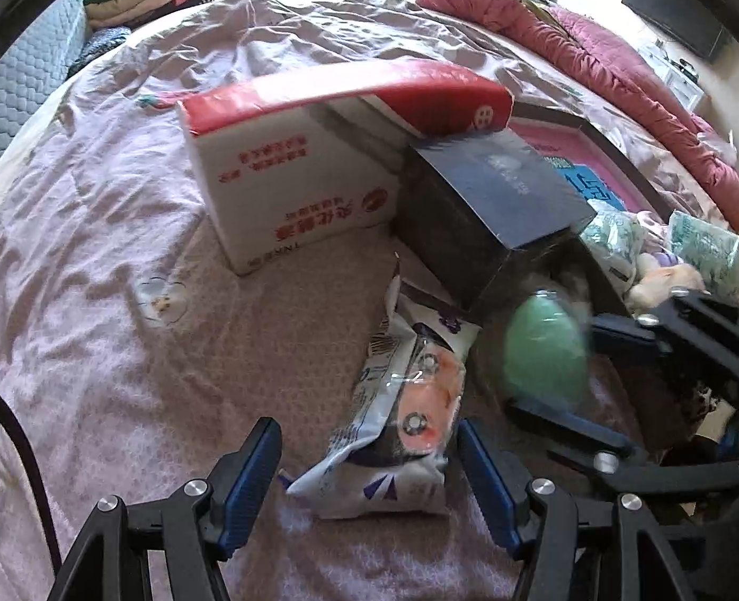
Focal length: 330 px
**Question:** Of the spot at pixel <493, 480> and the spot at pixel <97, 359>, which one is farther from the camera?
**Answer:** spot at pixel <97, 359>

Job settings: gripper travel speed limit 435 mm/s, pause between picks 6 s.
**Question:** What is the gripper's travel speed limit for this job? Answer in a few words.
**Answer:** 435 mm/s

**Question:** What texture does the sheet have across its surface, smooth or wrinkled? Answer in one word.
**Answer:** Wrinkled

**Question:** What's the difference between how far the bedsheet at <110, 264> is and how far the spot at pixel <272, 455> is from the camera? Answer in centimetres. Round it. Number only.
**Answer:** 5

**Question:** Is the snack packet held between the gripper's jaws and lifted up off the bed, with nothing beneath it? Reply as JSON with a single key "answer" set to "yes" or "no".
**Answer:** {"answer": "no"}

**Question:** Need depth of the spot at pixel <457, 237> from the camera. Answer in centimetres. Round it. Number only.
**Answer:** 14

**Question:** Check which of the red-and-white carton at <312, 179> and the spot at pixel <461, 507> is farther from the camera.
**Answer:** red-and-white carton at <312, 179>

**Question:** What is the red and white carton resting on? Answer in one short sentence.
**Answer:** The carton is resting on a bed covered with a sheet.

